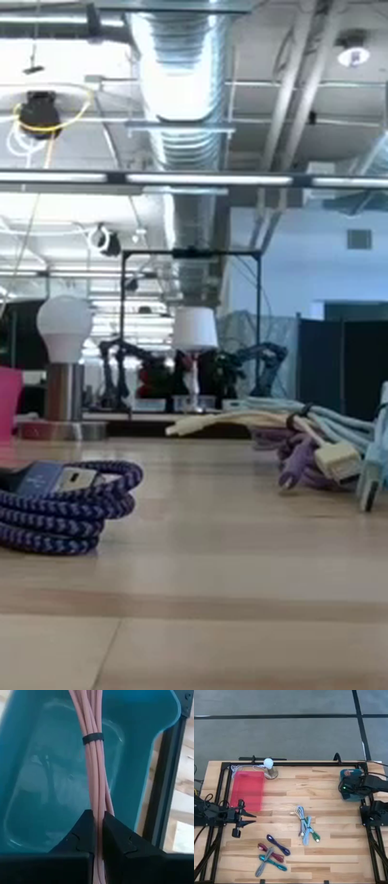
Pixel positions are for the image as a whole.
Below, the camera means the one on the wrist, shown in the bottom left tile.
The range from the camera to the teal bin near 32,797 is 18.7 cm.
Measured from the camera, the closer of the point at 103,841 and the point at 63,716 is the point at 103,841.
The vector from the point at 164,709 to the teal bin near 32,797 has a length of 16.7 cm.
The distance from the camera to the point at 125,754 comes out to 23.1 cm.
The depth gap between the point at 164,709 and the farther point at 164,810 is 5.2 cm.
